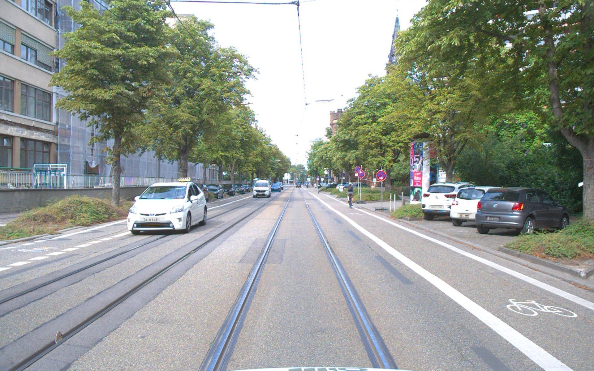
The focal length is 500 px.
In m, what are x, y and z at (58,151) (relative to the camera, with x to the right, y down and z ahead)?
(-21.75, -2.67, 44.53)

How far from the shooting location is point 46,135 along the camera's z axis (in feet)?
142

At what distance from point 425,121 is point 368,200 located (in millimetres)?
17982

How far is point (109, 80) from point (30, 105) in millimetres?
20783

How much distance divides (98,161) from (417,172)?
3468cm

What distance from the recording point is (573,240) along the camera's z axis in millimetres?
11513

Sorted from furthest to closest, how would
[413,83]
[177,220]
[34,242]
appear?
1. [413,83]
2. [177,220]
3. [34,242]

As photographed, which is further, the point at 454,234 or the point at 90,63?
the point at 90,63

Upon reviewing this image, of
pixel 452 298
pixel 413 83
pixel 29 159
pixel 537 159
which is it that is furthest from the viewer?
pixel 29 159

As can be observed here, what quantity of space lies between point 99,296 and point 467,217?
1463 cm

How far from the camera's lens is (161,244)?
12.4 m

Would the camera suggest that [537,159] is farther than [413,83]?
Yes

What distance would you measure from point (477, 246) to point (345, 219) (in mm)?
8934

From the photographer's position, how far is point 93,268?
28.9 feet

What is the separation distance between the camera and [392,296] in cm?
674

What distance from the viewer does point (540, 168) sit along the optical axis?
24833mm

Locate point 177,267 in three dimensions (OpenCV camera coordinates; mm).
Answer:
(-2209, 1441, 8848)

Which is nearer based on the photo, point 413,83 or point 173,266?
point 173,266

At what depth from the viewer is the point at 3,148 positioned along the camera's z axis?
37.2m

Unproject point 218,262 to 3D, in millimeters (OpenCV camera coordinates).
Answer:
(-1574, 1442, 9490)

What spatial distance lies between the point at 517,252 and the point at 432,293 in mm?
4952

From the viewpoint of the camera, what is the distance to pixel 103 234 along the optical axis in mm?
15341

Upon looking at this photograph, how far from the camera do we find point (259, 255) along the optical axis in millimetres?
10566
